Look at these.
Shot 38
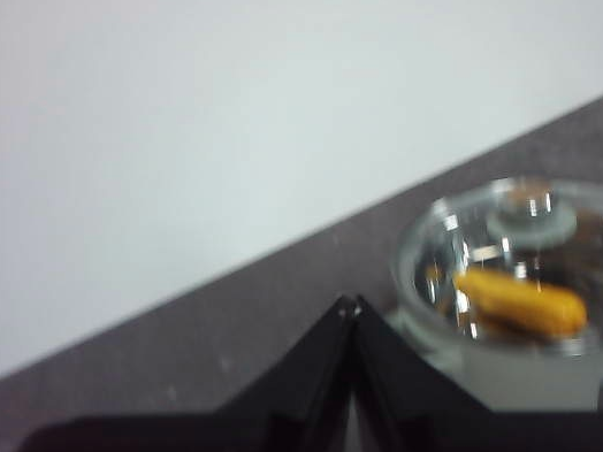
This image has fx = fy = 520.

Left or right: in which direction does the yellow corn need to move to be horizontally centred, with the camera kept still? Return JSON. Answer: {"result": "left"}
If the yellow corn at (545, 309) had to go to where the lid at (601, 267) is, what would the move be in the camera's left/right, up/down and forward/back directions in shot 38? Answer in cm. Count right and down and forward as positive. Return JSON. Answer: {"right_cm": 8.0, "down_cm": -2.9, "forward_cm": 6.6}
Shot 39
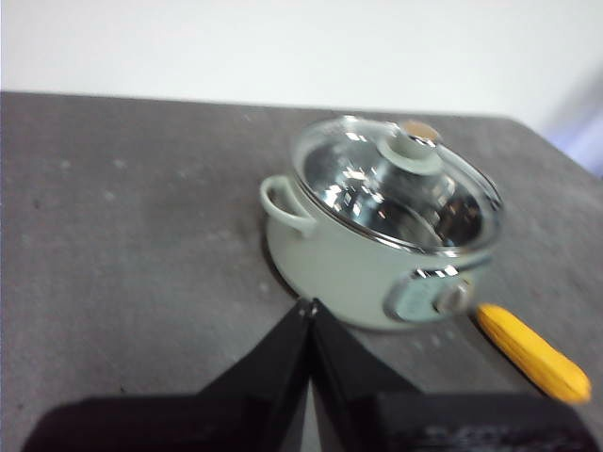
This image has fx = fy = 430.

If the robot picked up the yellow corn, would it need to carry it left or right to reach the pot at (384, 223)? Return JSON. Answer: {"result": "left"}
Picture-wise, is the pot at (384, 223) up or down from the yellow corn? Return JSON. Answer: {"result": "up"}
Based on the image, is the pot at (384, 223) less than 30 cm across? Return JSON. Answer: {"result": true}
